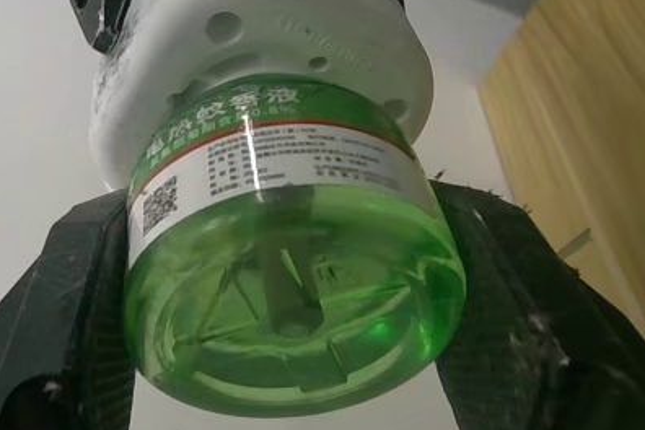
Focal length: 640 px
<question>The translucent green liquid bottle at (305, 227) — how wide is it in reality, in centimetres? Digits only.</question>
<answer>3.8</answer>
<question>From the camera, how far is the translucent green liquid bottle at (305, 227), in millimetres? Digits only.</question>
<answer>72</answer>
